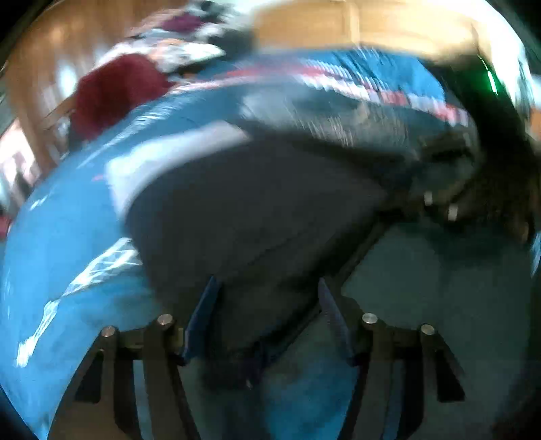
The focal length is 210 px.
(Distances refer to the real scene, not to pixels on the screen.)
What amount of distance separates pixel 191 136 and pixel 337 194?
0.262m

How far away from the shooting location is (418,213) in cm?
16.6

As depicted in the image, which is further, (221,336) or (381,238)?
(381,238)

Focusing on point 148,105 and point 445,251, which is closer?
point 445,251

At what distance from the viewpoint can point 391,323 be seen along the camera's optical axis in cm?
11.0

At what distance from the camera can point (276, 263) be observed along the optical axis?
0.428 ft

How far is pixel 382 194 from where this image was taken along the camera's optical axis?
17.1 centimetres

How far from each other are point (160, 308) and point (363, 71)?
2.308 feet

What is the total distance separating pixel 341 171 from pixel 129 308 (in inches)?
9.27

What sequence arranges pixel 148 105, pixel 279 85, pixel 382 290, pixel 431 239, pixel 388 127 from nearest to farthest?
1. pixel 382 290
2. pixel 431 239
3. pixel 388 127
4. pixel 279 85
5. pixel 148 105

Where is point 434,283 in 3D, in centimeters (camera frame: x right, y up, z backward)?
(13.0, -4.6, -12.1)

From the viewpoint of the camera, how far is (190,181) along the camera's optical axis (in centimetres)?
20.0

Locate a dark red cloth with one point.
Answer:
(114, 88)

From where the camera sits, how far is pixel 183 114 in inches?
18.74

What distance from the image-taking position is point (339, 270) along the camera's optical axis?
139 mm

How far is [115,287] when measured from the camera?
0.148 m

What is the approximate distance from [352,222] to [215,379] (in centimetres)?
14.4

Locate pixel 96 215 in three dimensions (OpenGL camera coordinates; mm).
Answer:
(-272, 15, -241)
